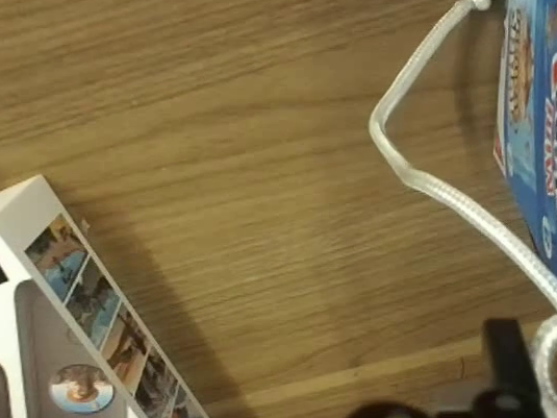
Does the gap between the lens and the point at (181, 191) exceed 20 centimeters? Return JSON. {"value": true}
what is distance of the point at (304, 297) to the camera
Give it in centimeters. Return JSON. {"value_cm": 44}
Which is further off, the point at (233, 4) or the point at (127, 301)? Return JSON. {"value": "point at (127, 301)"}
